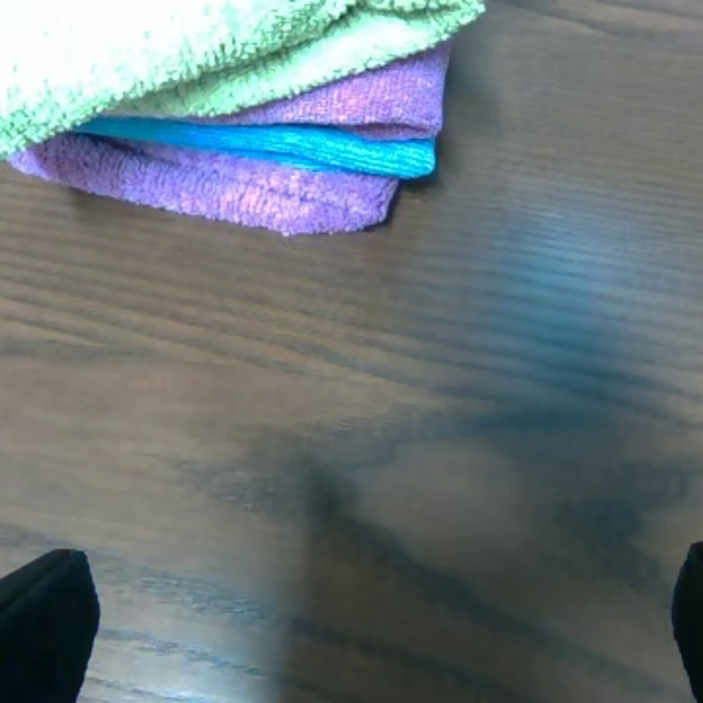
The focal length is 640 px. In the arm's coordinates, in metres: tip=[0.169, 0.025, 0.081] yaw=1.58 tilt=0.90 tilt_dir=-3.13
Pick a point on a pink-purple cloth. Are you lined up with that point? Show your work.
Pink-purple cloth: at (219, 186)
Where the gripper would land if lowered straight down: (370, 613)
Offset right in the image ≈ -0.057 m
Offset up in the image ≈ 0.146 m
Image right, in the arm's axes = (cos(yaw), sin(yaw)) = (cos(1.58), sin(1.58)) = (-0.009, 1.000)
Image up, in the arm's axes = (-sin(yaw), cos(yaw)) = (-1.000, -0.009)
Move = offset right × image right + offset up × image up = -0.057 × (-0.009, 1.000) + 0.146 × (-1.000, -0.009) = (-0.145, -0.058) m
Target = tip + move = (0.169, 0.025) + (-0.145, -0.058) = (0.024, -0.033) m
Distance to move = √((-0.145)² + (-0.058)²) = 0.156 m
Lined up (within 0.02 m)? 0.156 ≥ 0.02, so no
